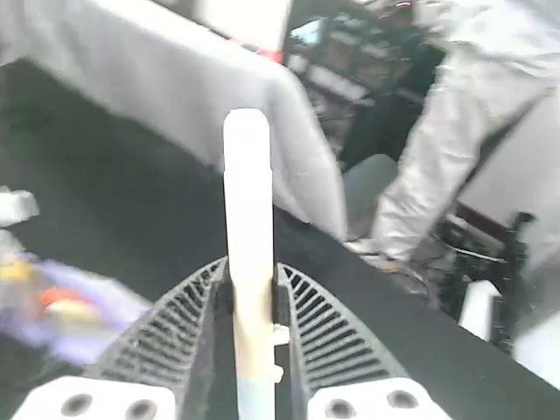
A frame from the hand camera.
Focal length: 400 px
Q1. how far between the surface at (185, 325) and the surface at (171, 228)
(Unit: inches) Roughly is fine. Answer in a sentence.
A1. Between the surface at (185, 325) and the surface at (171, 228), the distance is 16 in.

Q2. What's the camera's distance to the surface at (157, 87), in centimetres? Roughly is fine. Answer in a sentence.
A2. The estimated depth of the surface at (157, 87) from the camera is 52 cm.

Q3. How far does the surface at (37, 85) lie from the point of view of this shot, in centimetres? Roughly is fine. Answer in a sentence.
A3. The z-distance from the camera to the surface at (37, 85) is 61 cm.

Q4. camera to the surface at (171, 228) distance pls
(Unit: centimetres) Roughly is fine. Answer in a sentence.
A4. The camera sees the surface at (171, 228) at a depth of 49 cm.

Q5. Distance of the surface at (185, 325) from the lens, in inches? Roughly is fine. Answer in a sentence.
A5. The surface at (185, 325) appears at a camera distance of 4 in.

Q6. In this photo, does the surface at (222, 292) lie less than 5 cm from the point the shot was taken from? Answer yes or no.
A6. no

